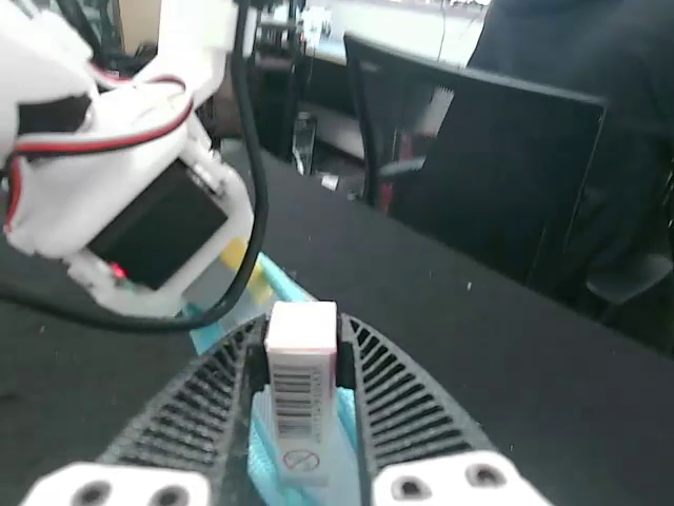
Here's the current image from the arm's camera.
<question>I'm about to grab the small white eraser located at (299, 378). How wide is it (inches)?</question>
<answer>Probably around 0.7 in.</answer>
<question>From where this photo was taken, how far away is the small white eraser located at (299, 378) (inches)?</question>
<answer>4.9 in or so.</answer>
